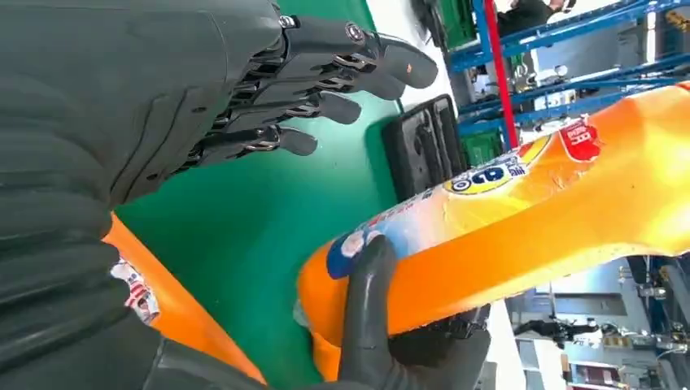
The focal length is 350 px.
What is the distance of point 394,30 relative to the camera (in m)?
0.78

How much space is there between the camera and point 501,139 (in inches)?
103.84

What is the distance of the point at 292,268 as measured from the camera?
0.44m

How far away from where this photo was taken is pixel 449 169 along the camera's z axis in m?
0.95

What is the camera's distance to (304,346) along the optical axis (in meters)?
0.44

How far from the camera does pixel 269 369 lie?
387 millimetres

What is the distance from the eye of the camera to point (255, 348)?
1.222 ft

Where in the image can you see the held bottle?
(537, 203)
